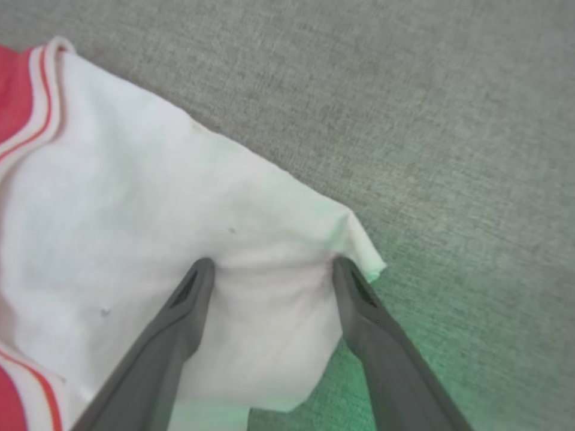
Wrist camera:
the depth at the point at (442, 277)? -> I'd say 4.4 in.
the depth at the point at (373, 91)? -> I'd say 4.5 in.
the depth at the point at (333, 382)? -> I'd say 4.2 in.
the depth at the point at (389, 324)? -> I'd say 3.2 in.
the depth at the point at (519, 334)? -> I'd say 4.4 in.
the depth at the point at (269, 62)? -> I'd say 4.4 in.
